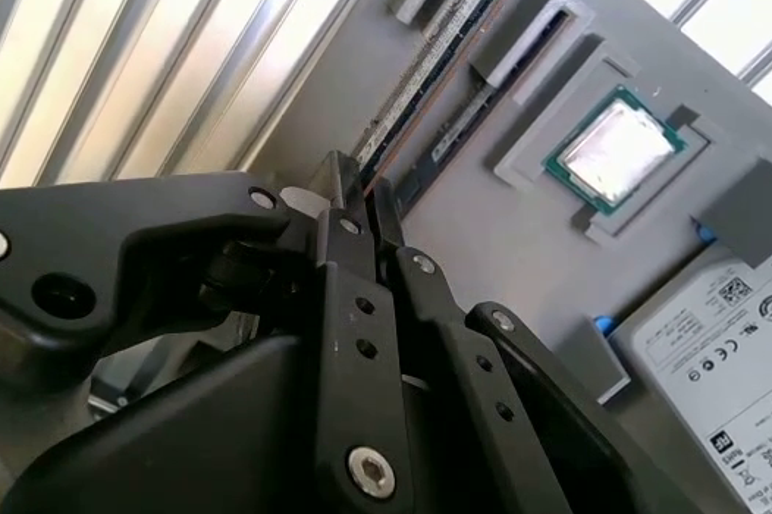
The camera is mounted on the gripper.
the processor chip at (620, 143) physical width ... 0.037 m
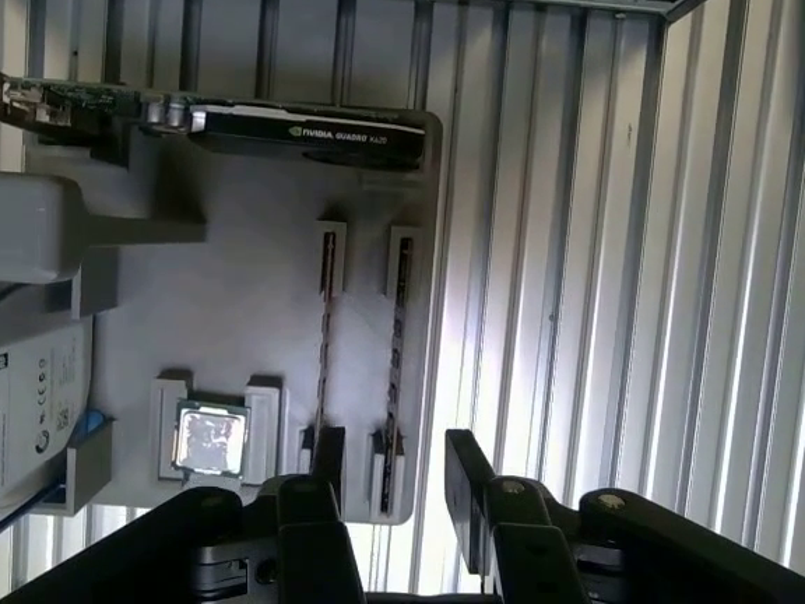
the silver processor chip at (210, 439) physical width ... 0.034 m
